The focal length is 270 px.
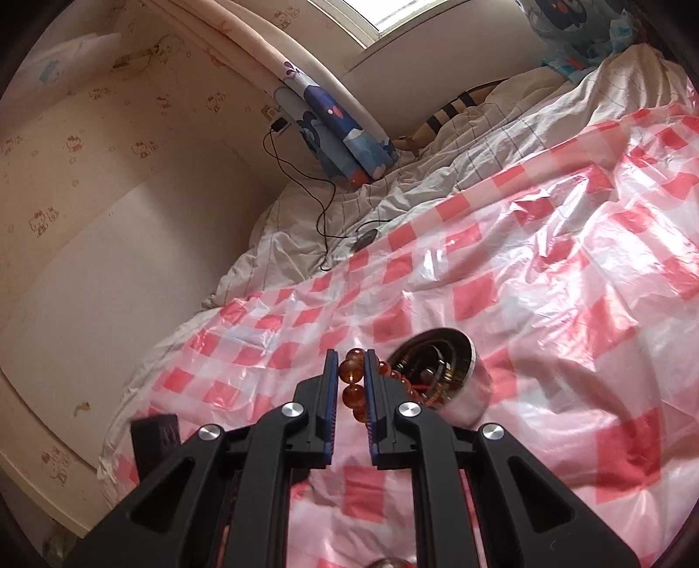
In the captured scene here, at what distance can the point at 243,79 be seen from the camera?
820 millimetres

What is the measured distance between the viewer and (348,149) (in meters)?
0.738

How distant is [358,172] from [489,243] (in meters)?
0.586

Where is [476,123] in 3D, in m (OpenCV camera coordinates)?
(0.334, -0.451, 0.550)

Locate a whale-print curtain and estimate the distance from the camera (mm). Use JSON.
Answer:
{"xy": [345, 131], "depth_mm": 712}

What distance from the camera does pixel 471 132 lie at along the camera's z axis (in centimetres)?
55.8

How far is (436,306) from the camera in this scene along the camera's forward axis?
318 mm

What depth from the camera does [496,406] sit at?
18.5 cm

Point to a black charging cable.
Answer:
[323,206]

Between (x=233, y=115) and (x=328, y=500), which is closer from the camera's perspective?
(x=328, y=500)

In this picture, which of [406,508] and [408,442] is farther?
[406,508]

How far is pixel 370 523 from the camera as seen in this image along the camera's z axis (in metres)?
0.168

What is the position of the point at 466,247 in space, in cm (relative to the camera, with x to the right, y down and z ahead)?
(15.6, -6.2, 33.5)

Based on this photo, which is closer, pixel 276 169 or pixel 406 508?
pixel 406 508

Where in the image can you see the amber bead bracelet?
[352, 385]

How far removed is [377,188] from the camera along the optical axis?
2.446 ft

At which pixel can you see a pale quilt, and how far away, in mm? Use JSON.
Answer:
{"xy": [437, 175], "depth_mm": 581}

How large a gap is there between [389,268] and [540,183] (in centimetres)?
28.3

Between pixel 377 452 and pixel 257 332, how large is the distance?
0.538m

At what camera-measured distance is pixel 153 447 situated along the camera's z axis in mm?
141

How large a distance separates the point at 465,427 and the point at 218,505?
0.201 metres
